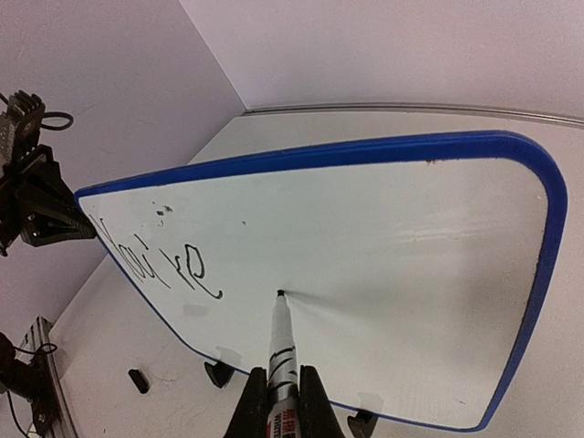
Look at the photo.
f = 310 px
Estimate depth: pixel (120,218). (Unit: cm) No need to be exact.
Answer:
From the viewpoint of this photo, pixel (120,218) is 20 cm away.
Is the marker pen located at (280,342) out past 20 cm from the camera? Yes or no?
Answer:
no
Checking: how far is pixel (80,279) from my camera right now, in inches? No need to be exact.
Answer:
The z-distance from the camera to pixel (80,279) is 24 in.
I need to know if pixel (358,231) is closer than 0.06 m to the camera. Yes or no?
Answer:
no
